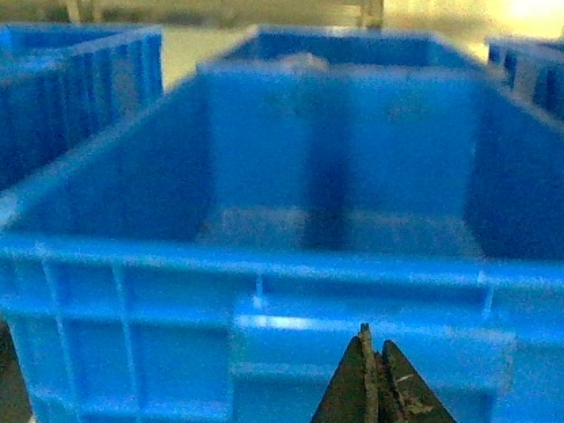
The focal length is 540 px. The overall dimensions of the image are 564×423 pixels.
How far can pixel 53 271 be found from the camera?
0.658 feet

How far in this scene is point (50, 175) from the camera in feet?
0.90

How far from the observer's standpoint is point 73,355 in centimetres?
21.8

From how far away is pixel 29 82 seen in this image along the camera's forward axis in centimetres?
54.9

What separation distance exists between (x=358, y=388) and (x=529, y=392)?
0.17 m

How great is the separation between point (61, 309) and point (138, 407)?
0.05 m

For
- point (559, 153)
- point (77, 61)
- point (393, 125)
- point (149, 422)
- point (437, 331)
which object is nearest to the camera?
point (437, 331)

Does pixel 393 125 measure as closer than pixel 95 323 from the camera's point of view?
No

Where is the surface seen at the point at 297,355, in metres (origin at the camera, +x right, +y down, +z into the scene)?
(0.006, 0.053, 0.197)

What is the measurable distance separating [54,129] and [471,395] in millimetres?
533

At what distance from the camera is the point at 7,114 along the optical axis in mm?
516

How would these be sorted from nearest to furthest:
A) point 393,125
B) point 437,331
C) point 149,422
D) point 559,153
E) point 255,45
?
point 437,331 < point 149,422 < point 559,153 < point 393,125 < point 255,45

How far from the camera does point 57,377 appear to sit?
0.755ft

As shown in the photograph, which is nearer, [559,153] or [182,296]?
[182,296]

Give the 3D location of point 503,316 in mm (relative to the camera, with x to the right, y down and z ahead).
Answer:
(81, 39, 195)

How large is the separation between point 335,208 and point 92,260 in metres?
0.45

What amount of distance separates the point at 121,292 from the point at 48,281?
27 mm

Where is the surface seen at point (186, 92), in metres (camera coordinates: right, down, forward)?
(-0.087, -0.109, 0.507)

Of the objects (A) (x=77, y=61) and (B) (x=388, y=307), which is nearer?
(B) (x=388, y=307)

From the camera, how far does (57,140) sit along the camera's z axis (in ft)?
2.01

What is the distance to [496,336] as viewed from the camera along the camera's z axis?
18.8 cm

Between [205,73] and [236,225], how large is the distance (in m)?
0.17

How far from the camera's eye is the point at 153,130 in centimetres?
40.8
